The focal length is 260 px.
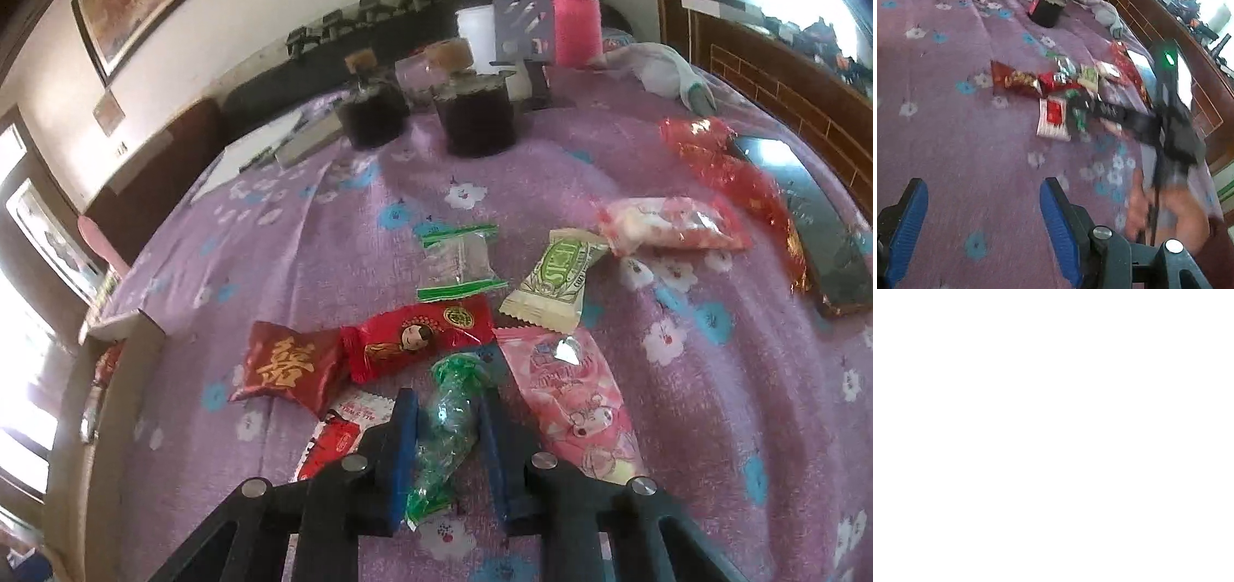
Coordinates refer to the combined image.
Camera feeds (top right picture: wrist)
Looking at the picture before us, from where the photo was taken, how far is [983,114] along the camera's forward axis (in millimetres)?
265

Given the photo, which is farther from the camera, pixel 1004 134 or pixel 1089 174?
pixel 1089 174

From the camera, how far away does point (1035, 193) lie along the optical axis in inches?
9.80

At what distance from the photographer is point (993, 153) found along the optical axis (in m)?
0.25

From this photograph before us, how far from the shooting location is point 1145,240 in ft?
0.79

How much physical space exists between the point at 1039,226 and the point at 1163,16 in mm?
1214

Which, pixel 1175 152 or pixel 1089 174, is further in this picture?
pixel 1089 174

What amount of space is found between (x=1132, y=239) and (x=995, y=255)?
5.57 inches

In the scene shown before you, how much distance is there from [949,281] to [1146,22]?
4.376 feet

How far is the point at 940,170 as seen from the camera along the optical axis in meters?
0.21

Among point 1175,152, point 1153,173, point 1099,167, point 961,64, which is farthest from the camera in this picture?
point 1099,167

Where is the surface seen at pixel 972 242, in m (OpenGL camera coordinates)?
(-0.063, -0.082, -0.190)

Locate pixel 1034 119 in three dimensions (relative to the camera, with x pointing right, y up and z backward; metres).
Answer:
(-0.024, 0.030, -0.302)

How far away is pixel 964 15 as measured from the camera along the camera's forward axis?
13.40 inches

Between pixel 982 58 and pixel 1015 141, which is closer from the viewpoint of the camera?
pixel 1015 141

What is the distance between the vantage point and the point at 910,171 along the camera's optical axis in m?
0.19

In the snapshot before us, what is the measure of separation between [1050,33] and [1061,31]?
36mm

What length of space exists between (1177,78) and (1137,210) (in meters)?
0.13

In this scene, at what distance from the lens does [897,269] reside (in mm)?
62

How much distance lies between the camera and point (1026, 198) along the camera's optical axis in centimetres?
24.1

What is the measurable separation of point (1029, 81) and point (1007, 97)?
36 mm

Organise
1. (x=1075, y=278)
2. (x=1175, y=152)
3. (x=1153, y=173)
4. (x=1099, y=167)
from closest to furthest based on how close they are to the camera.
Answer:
(x=1075, y=278) → (x=1175, y=152) → (x=1153, y=173) → (x=1099, y=167)

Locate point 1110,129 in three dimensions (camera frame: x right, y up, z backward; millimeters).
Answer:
(83, 21, -375)
